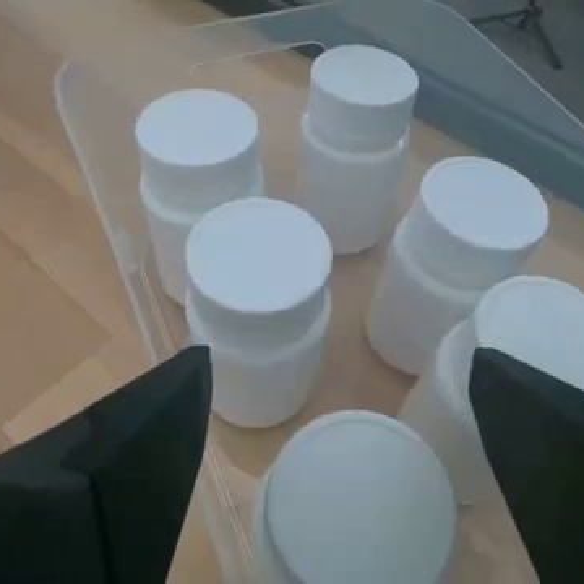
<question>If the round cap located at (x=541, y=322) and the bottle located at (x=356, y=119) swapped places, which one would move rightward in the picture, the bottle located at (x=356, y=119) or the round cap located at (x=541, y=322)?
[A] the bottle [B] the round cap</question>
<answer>[A]</answer>
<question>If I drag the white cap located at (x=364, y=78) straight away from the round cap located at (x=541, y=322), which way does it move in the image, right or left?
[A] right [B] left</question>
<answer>[B]</answer>
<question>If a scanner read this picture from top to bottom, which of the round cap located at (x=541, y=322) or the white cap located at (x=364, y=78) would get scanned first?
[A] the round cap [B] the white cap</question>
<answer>[B]</answer>
